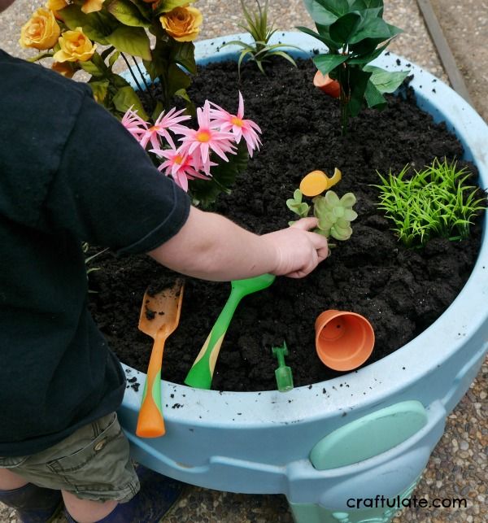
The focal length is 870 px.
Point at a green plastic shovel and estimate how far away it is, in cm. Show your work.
Pixel: (220, 329)
Opposite edges: (190, 386), (256, 276)
Size in the image = √((256 − 190)² + (386 − 276)²) = 128 px
Actual size ≈ 15.1 cm
Distance from the camera = focal length × actual size ÷ size in the image = 870 × 15.1 ÷ 128 = 102.6 cm
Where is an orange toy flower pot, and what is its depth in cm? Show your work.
Pixel: (343, 339)
Opposite edges: (322, 312), (362, 363)
Size in the image = √((362 − 322)² + (363 − 312)²) = 65 px
Actual size ≈ 7.5 cm
Distance from the camera = focal length × actual size ÷ size in the image = 870 × 7.5 ÷ 65 = 100.4 cm
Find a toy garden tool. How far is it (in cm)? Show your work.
Pixel: (159, 330)
Opposite edges: (147, 436), (176, 280)
Size in the image = √((176 − 147)² + (436 − 280)²) = 159 px
Actual size ≈ 19.6 cm
Distance from the camera = focal length × actual size ÷ size in the image = 870 × 19.6 ÷ 159 = 107.2 cm
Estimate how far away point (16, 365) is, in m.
0.869
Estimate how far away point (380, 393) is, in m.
0.945
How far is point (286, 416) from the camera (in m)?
0.942
